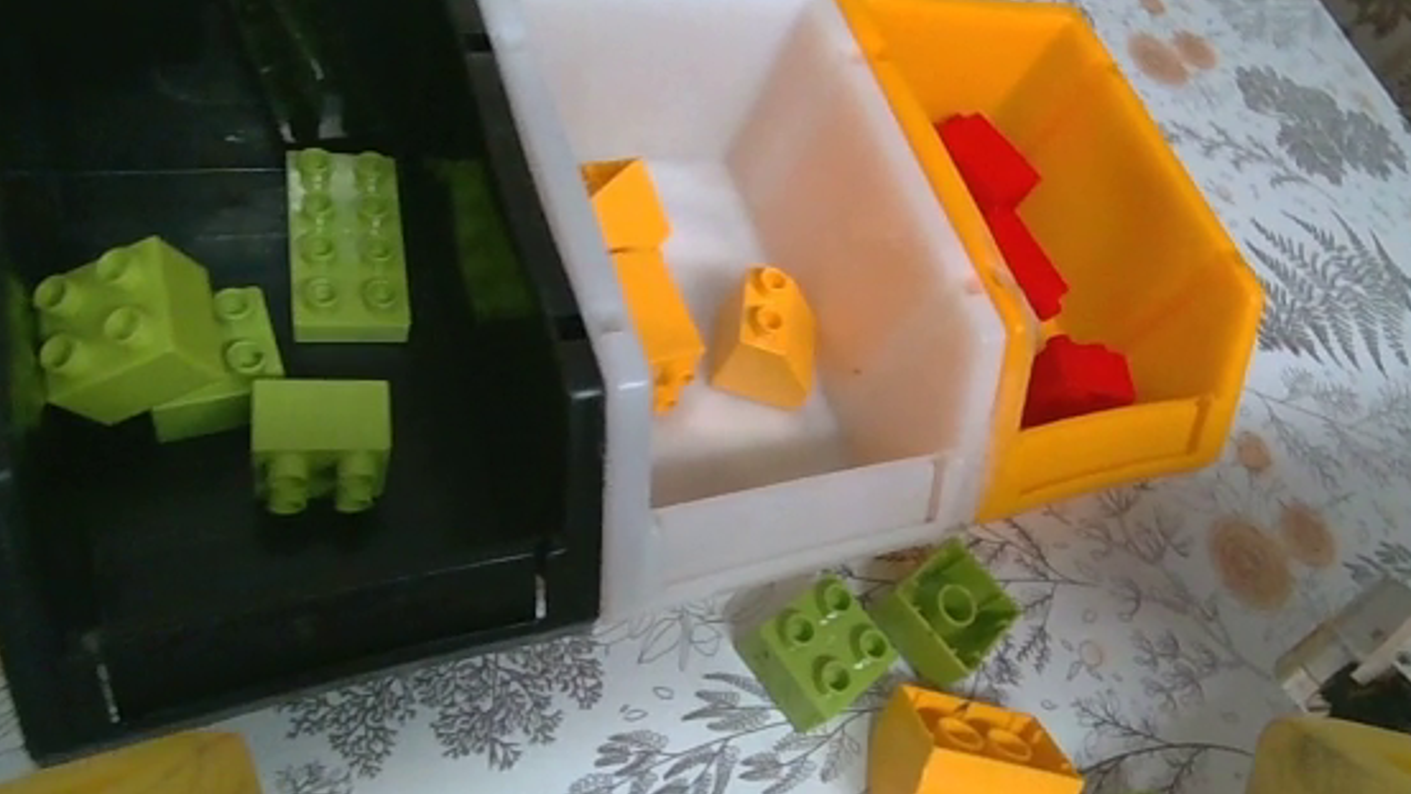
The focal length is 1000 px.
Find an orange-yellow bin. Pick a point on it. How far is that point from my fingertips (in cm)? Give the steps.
Where the fingertips would meet: pixel (752, 771), depth ~ 9.4 cm
Orange-yellow bin: pixel (1164, 289), depth ~ 36.2 cm
Forward = object depth - fingertip depth = 36.2 - 9.4 = 26.8 cm
Right of the fingertips ~ 15.6 cm
Down from the fingertips ~ -7.7 cm
Straight-line distance = sqrt(forward**2 + right**2 + down**2) = sqrt(26.8**2 + 15.6**2 + (-7.7)**2) = 32.0 cm
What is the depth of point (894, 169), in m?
0.299
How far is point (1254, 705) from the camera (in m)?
0.352
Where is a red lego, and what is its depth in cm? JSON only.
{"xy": [1078, 379], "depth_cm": 35.0}
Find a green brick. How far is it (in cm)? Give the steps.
Location: (817, 654)
Edges: (769, 691), (868, 618)
Size in the image = sqrt((868 - 769)**2 + (691 - 618)**2) = 123 px
Actual size ~ 3.5 cm
Distance from the camera = focal length * actual size / size in the image = 1000 * 3.5 / 123 = 28.5 cm
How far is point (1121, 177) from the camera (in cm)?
37.1
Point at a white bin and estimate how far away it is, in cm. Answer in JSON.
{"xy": [720, 80], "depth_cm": 34.1}
